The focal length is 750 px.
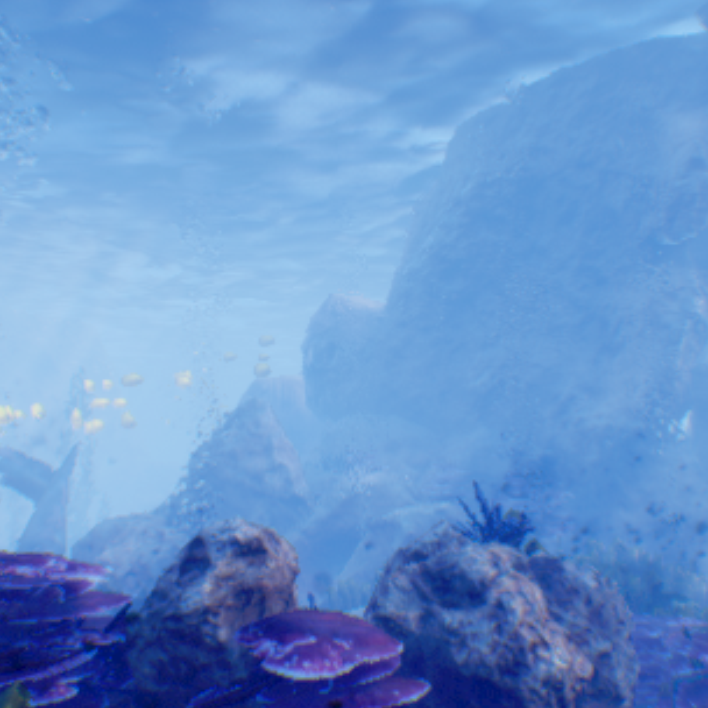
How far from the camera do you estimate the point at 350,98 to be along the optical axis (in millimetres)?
18838

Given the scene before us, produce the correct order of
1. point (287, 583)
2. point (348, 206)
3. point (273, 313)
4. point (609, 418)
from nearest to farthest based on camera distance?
point (287, 583), point (609, 418), point (348, 206), point (273, 313)

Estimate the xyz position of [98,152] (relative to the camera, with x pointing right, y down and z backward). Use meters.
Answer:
(-7.68, -6.10, -21.80)

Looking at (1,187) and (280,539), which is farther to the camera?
(1,187)

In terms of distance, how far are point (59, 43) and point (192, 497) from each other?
1075 cm

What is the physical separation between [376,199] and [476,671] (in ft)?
77.6

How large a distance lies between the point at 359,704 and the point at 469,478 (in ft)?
49.6

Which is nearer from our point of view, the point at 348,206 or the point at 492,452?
the point at 492,452

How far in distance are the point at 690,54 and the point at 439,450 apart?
11134mm

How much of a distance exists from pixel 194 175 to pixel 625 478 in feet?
52.0

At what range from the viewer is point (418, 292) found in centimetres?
2063

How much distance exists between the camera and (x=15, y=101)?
1829 cm

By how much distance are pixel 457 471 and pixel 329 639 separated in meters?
13.4

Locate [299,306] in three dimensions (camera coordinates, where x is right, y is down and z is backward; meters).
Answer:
(-3.64, -3.26, -48.51)

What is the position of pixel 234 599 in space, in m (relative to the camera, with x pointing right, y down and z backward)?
(-0.72, 1.44, -4.53)

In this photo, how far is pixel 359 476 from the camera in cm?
1760

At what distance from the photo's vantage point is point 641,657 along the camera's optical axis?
7215mm

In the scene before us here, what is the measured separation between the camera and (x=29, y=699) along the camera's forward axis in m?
3.82

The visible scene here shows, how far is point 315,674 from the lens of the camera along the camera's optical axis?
3.96 m

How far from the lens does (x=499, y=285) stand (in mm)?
19381

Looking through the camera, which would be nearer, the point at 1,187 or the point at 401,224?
the point at 1,187

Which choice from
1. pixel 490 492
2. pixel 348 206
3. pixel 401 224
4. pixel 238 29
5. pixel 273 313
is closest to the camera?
pixel 238 29

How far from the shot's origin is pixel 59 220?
28346 millimetres
